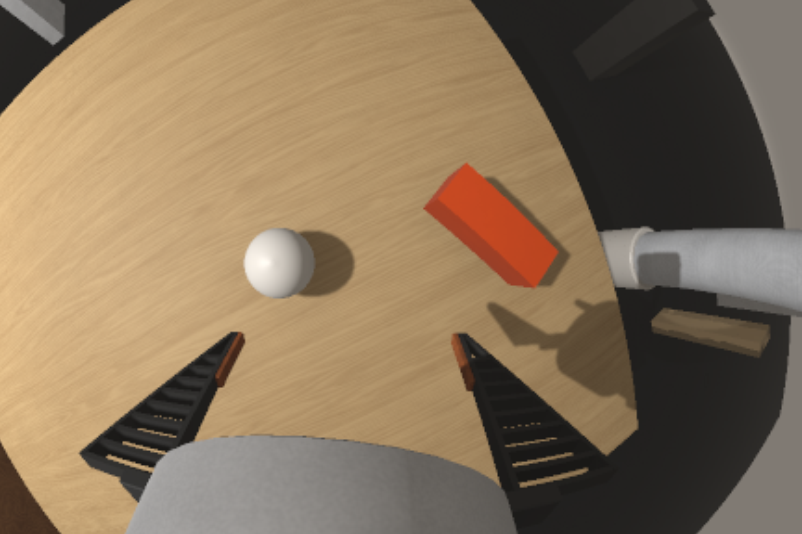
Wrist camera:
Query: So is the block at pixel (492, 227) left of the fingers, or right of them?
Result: right
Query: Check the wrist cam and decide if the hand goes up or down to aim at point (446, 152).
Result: up
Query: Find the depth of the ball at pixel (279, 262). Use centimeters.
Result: 27.6 centimetres
